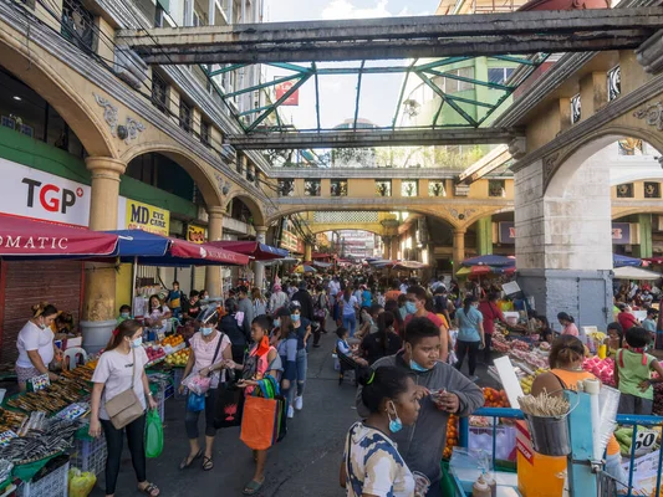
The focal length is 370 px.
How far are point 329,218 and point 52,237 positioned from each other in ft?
90.0

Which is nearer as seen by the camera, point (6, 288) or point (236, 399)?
point (236, 399)

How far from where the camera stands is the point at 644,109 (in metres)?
7.17

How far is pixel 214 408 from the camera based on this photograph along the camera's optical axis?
4.30 m

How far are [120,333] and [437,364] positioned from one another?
306 centimetres

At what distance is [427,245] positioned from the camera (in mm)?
28498

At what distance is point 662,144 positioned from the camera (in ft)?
22.3

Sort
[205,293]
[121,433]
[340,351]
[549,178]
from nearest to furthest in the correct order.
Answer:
[121,433] < [340,351] < [549,178] < [205,293]

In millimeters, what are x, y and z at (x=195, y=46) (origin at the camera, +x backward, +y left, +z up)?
(-7530, 2778, 4130)

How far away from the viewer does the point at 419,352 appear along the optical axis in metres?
2.69

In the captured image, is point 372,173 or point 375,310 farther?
point 372,173

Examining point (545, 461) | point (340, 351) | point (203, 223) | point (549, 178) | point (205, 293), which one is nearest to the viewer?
point (545, 461)

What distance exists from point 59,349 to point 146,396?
3.29 m

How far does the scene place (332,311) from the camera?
14901 millimetres

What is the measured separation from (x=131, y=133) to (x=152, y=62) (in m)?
1.60

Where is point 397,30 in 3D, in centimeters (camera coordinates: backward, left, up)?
(-705, -123, 409)

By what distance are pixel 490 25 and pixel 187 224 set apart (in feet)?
40.2

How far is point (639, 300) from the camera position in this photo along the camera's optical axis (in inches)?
600

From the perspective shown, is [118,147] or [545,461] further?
[118,147]

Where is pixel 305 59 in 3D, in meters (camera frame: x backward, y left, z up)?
(-7.62, 0.54, 3.88)

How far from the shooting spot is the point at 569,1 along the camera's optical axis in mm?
8022

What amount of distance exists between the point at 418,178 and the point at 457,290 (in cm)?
807

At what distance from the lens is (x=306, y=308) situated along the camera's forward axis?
944 cm
